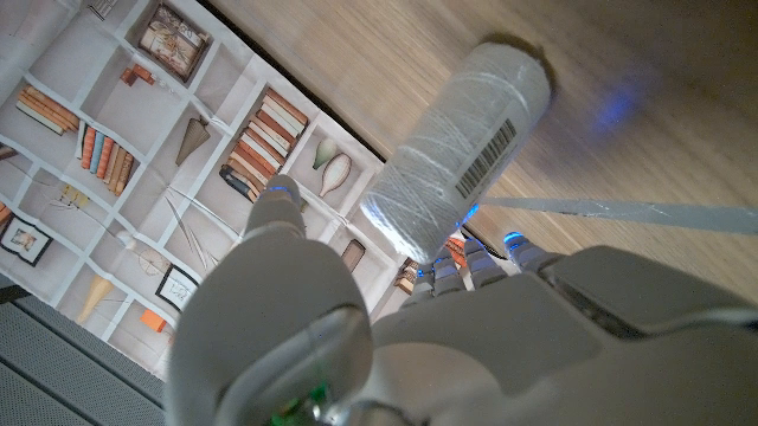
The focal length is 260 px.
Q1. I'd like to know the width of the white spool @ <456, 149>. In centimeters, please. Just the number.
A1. 4.7

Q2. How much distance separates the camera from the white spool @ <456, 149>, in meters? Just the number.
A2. 0.120

